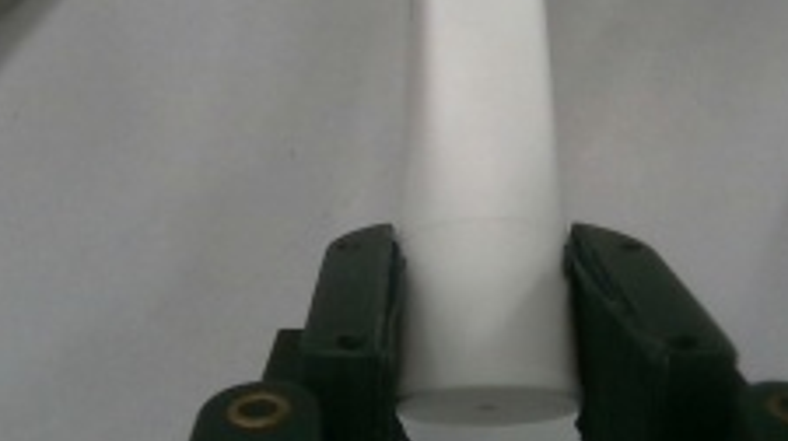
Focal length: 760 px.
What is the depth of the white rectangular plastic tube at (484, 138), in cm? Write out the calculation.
Physical size ≈ 1.7 cm
Edge pixels: (415, 138), (555, 138)
Size in pixels = 555 - 415 = 140 px
Depth = focal length · physical size / size in pixels = 760 · 1.7 / 140 = 9.2 cm
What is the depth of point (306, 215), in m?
0.161
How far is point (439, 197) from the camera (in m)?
0.085
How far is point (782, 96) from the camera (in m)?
0.175
